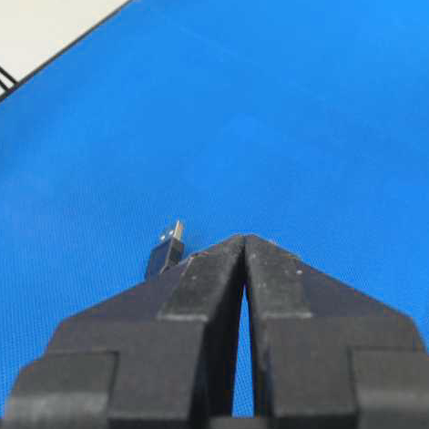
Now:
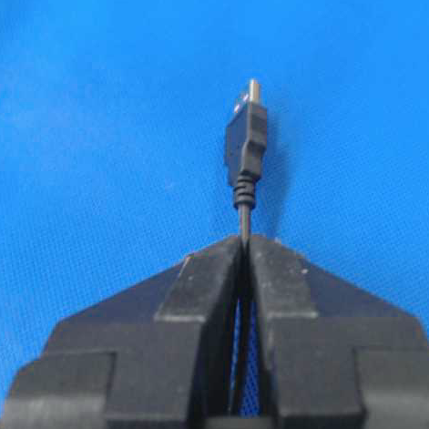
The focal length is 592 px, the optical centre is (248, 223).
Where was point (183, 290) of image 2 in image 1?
on the gripper
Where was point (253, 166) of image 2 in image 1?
hidden
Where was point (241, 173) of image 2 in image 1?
hidden
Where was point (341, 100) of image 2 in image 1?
hidden
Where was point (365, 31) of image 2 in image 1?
[286, 204]
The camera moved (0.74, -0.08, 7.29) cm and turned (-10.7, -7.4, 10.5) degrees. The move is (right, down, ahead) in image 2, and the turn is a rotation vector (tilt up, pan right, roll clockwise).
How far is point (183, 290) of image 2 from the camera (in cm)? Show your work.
Match in image 1: it moves with the camera, so can't triangulate
Depth by eye ≈ 9.9 cm
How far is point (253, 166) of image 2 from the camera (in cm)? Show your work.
Match in image 1: hidden, so can't triangulate
Depth by eye ≈ 16.7 cm
